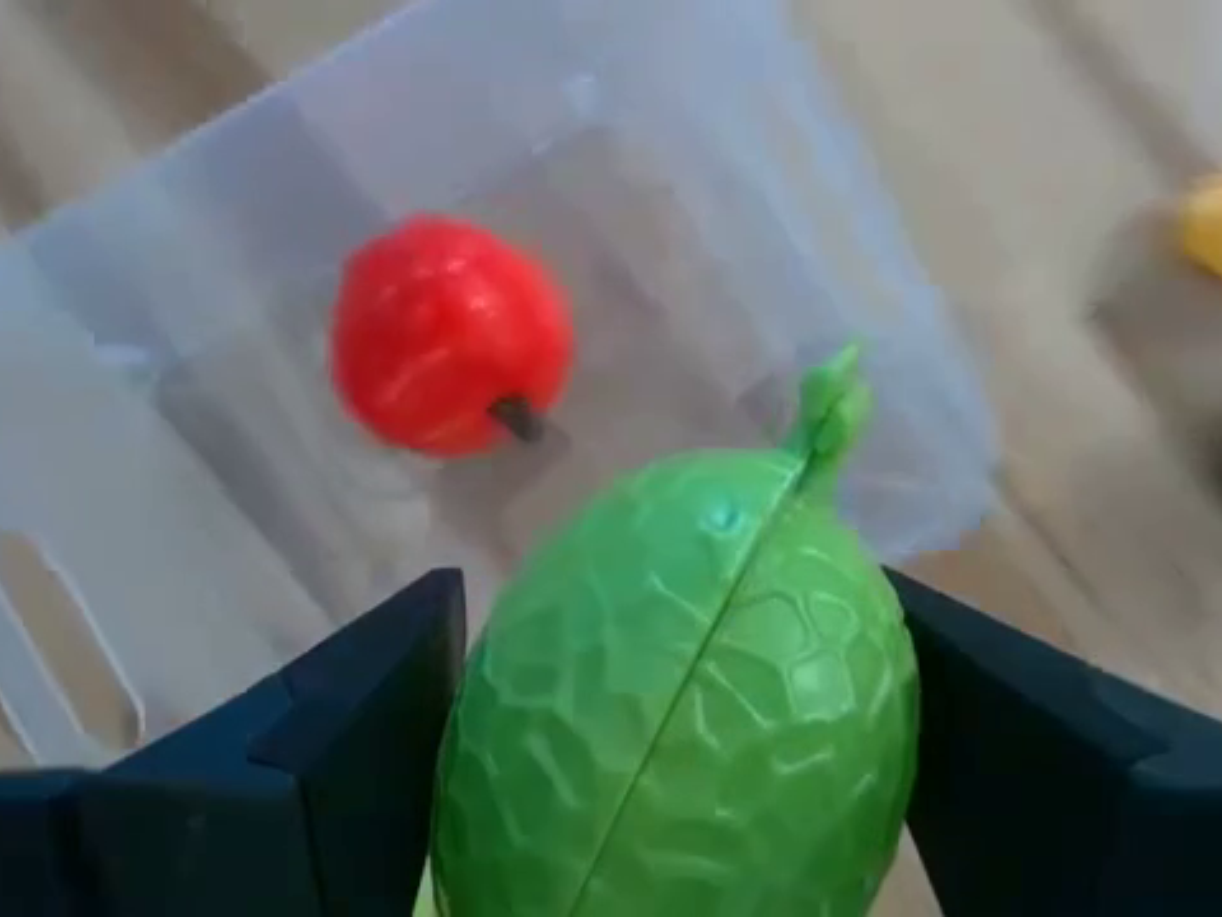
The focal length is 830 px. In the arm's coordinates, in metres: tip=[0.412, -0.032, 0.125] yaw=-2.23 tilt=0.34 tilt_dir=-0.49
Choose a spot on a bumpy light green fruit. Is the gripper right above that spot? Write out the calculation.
Bumpy light green fruit: at (678, 689)
Going straight down, the gripper lands at: (662, 605)
Gap right in the image ≈ 0.000 m
Gap up in the image ≈ 0.000 m
Image right, in the arm's axes = (cos(yaw), sin(yaw)) = (cos(-2.23), sin(-2.23)) = (-0.612, -0.790)
Image up, in the arm's axes = (-sin(yaw), cos(yaw)) = (0.790, -0.612)
Move = gap right × image right + gap up × image up = 0.000 × (-0.612, -0.790) + 0.000 × (0.790, -0.612) = (0.000, 0.000) m
New position = tip + move = (0.412, -0.032) + (0.000, 0.000) = (0.412, -0.032) m
Length of the move = √(0.000² + 0.000²) = 0.000 m
Lined up (within 0.02 m)? 0.000 < 0.02, so yes
